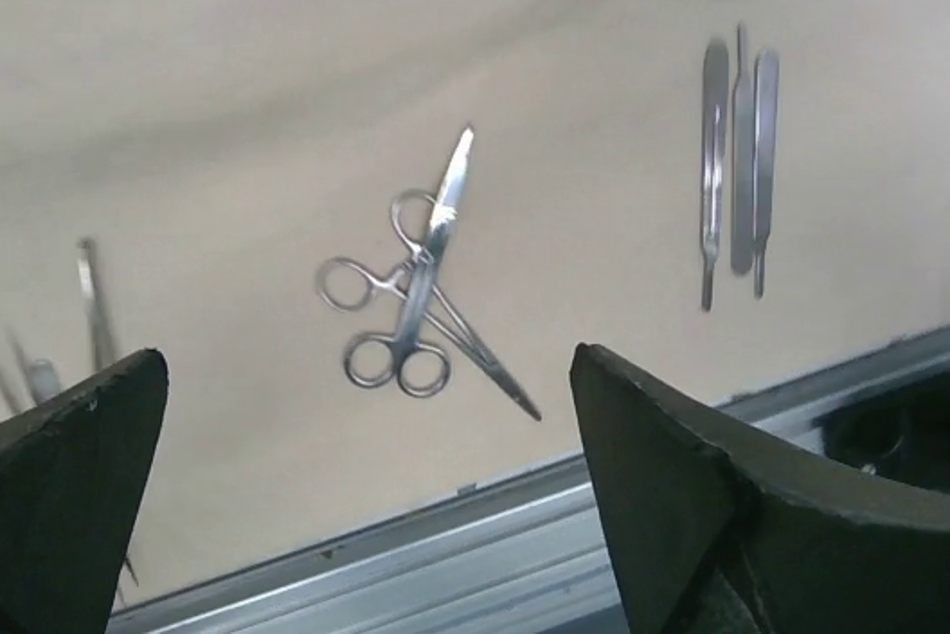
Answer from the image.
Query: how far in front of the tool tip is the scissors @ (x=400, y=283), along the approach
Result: roughly 127mm
